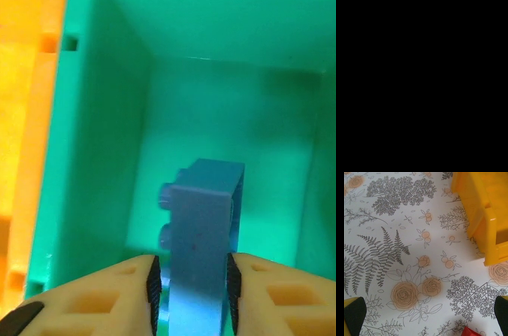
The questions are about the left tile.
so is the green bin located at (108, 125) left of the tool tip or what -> Yes
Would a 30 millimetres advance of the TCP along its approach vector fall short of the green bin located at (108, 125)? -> Yes
